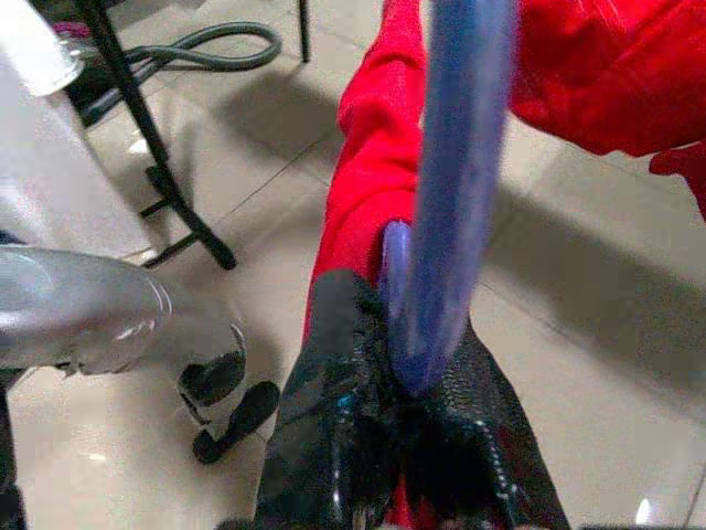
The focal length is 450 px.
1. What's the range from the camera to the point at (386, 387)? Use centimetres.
about 6.2 centimeters
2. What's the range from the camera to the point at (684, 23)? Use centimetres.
about 25.7 centimeters
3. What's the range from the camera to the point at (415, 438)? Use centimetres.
about 6.0 centimeters
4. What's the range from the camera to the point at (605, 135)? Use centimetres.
about 32.1 centimeters
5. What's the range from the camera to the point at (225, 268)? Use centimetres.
about 104.1 centimeters
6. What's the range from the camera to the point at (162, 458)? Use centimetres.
about 82.1 centimeters
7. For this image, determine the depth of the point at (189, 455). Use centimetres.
about 82.2 centimeters
